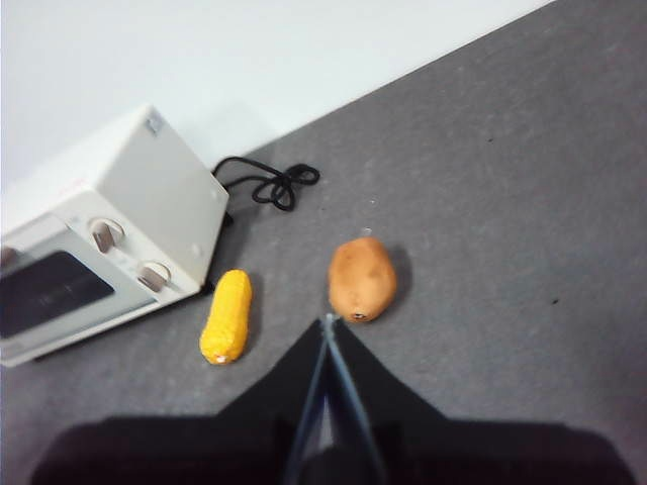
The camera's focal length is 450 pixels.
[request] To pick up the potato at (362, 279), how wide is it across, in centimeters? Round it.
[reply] roughly 6cm
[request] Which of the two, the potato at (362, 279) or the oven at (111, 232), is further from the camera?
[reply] the oven
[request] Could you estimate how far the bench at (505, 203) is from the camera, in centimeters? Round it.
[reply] roughly 45cm
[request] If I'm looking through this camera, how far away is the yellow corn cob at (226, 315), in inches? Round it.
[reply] roughly 19in
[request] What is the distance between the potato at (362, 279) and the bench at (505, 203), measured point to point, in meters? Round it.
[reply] roughly 0.17m
